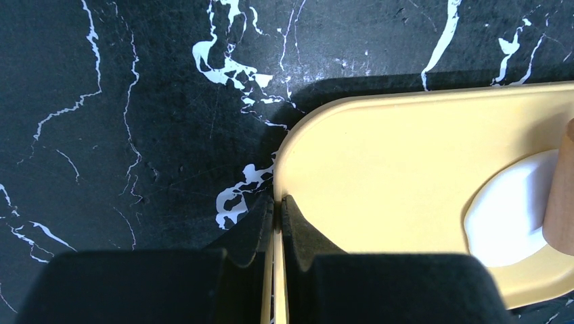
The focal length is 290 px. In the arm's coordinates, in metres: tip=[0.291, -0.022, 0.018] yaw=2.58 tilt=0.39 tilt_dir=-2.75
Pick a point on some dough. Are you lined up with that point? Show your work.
Dough: at (511, 216)
Where the gripper would land: (277, 199)
Gap right in the image ≈ 0.155 m
Gap up in the image ≈ -0.035 m
Image right, in the arm's axes = (cos(yaw), sin(yaw)) = (cos(2.58), sin(2.58)) = (-0.846, 0.533)
Image up, in the arm's axes = (-sin(yaw), cos(yaw)) = (-0.533, -0.846)
Move = gap right · image right + gap up · image up = 0.155 · (-0.846, 0.533) + (-0.035) · (-0.533, -0.846) = (-0.112, 0.112) m
New position = tip + move = (0.291, -0.022) + (-0.112, 0.112) = (0.179, 0.090) m
Length of the move = √((-0.112)² + 0.112²) = 0.158 m
Lined up (within 0.02 m)? 0.158 ≥ 0.02, so no
